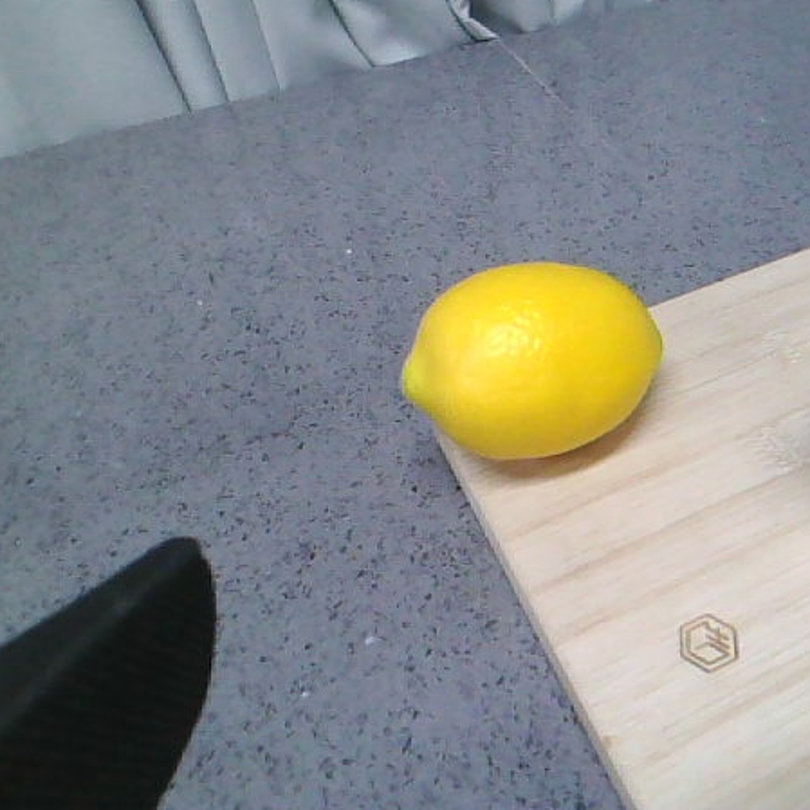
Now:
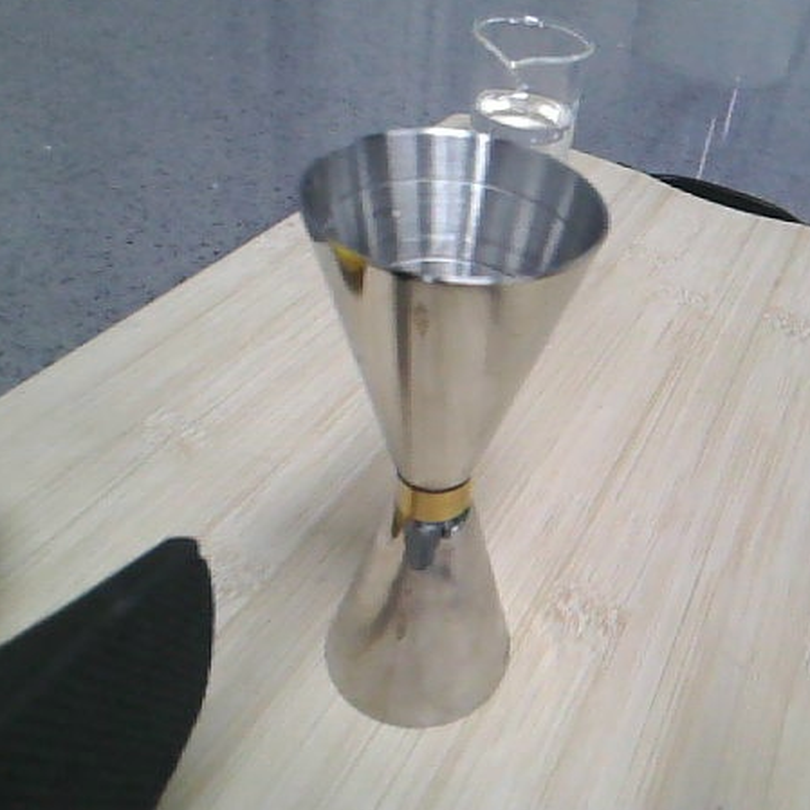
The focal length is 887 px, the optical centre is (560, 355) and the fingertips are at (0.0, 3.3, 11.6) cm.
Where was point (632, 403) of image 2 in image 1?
out of view
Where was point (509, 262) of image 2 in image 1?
out of view
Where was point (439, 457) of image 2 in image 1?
out of view
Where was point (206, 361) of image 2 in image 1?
out of view
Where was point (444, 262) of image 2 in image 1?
out of view
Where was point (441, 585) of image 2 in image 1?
out of view
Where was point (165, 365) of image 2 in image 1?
[791, 299]
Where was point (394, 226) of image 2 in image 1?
out of view
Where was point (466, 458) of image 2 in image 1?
out of view
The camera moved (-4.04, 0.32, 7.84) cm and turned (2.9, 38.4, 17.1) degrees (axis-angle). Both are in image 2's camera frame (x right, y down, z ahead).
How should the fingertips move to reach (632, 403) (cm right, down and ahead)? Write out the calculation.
In image 1: out of view, so can't triangulate
Depth ≈ 28.5 cm
Right of the camera = (x - centre x) · depth / focal length = (632 - 560) · 28.5 / 887 = 2.3 cm
Down from the camera = (y - centre y) · depth / focal length = (403 - 355) · 28.5 / 887 = 1.5 cm
From the fingertips = (right, down, depth) - fingertips = (2.3, 1.5, 28.5) - (0.0, 3.3, 11.6) = (2.3, -1.8, 16.9) cm
Between the fingers? no
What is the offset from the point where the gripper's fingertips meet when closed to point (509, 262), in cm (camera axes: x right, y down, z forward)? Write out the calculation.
In image 1: out of view, so can't triangulate
Depth ≈ 15.6 cm
Right of the camera = (x - centre x) · depth / focal length = (509 - 560) · 15.6 / 887 = -0.9 cm
Down from the camera = (y - centre y) · depth / focal length = (262 - 355) · 15.6 / 887 = -1.6 cm
From the fingertips = (right, down, depth) - fingertips = (-0.9, -1.6, 15.6) - (0.0, 3.3, 11.6) = (-0.9, -4.9, 4.0) cm
Between the fingers? no
